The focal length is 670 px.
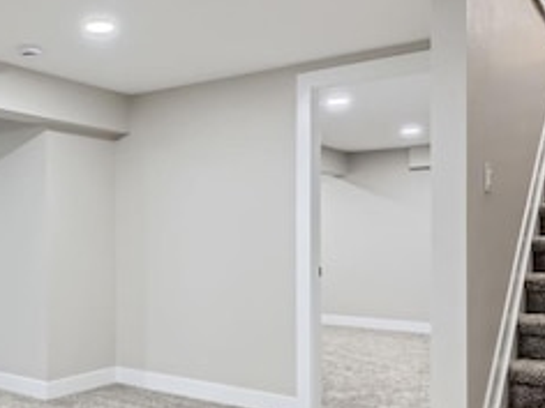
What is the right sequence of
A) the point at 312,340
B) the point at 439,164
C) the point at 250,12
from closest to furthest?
the point at 439,164
the point at 250,12
the point at 312,340

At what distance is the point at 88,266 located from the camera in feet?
15.7

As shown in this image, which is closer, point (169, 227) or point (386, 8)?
point (386, 8)

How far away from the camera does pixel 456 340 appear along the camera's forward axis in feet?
8.90

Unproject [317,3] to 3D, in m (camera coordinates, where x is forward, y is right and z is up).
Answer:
(3.31, 0.17, 0.92)

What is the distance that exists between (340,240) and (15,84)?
18.6 ft

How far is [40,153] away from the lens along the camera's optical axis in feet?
14.7

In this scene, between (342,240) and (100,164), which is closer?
(100,164)

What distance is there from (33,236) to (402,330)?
5.23 meters

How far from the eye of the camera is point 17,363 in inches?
178

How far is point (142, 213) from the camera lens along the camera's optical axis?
4.98 metres

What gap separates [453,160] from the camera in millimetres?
2759

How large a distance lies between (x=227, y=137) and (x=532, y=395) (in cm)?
240

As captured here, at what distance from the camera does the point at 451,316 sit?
8.95 feet

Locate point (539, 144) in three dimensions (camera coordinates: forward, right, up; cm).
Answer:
(425, 142, 32)

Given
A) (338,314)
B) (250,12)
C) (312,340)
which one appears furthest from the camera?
(338,314)

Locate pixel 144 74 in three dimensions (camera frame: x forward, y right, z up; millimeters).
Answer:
(4421, -867, 851)

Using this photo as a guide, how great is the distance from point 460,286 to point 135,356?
291 centimetres

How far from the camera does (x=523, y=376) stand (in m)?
3.23

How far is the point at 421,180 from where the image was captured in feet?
28.1

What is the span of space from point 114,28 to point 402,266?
5.85m

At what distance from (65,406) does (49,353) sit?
41 cm

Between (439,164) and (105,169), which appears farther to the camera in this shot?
(105,169)
